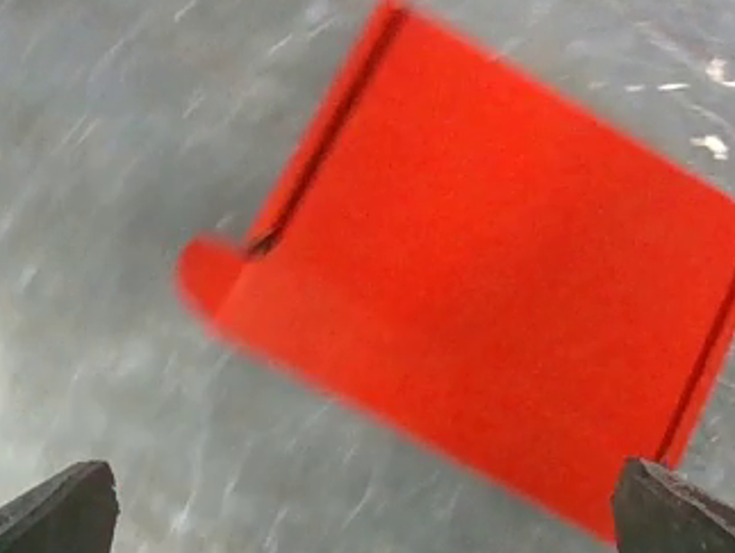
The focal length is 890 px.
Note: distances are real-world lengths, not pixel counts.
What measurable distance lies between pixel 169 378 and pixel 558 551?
0.121 meters

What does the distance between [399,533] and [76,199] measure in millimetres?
128

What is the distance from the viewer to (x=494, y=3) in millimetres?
281

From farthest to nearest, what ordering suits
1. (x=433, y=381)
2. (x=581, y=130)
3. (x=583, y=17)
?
(x=583, y=17)
(x=581, y=130)
(x=433, y=381)

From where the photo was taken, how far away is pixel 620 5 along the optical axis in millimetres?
289

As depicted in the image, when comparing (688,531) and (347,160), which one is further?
(347,160)

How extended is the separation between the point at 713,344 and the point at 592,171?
0.191ft

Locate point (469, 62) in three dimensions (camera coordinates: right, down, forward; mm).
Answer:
(28, -57, 248)

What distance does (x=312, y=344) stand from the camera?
0.224m

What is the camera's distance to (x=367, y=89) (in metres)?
0.241

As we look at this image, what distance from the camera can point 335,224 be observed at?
0.760 ft

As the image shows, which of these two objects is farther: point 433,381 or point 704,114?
point 704,114

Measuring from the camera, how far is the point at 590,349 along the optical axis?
0.237 metres

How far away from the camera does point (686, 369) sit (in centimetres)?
24.1

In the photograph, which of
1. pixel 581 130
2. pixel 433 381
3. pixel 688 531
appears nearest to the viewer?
pixel 688 531

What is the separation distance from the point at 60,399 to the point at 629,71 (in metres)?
0.196

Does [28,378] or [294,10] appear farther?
[294,10]

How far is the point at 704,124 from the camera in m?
0.286

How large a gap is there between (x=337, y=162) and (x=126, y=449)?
94 millimetres

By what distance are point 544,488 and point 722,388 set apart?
0.078 metres

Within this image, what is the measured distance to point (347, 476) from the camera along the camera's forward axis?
0.243 m

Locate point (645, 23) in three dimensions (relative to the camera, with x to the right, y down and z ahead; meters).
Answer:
(0.088, -0.079, 0.289)

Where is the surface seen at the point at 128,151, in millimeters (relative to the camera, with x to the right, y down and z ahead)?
(-66, -34, 251)
